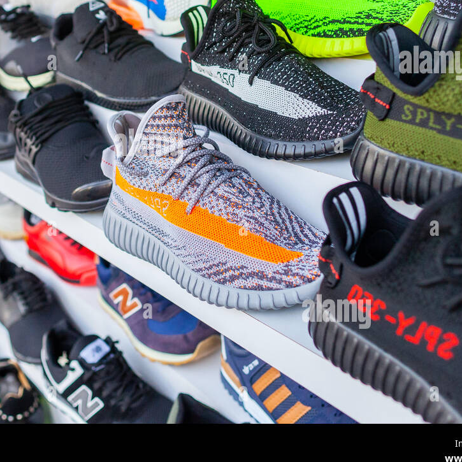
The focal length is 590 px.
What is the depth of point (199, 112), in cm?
63.2
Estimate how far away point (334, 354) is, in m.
0.42
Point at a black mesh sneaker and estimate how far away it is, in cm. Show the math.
Location: (263, 85)
Edge pixels: (181, 17), (346, 150)
Apparent size = sqrt((346 - 181)^2 + (150 - 17)^2) = 212 px
True size: about 20.2 cm
Depth = focal length * true size / apparent size = 590 * 20.2 / 212 = 56.2 cm
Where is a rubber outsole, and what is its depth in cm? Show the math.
Location: (188, 276)
Edge pixels: (104, 230), (304, 300)
Apparent size = sqrt((304 - 104)^2 + (300 - 230)^2) = 212 px
True size: about 19.0 cm
Depth = focal length * true size / apparent size = 590 * 19.0 / 212 = 52.9 cm
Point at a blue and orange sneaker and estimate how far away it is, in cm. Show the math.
Location: (270, 391)
Edge pixels: (220, 361), (353, 422)
Apparent size = sqrt((353 - 220)^2 + (422 - 361)^2) = 146 px
True size: about 14.7 cm
Depth = focal length * true size / apparent size = 590 * 14.7 / 146 = 59.4 cm
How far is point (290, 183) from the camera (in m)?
0.56
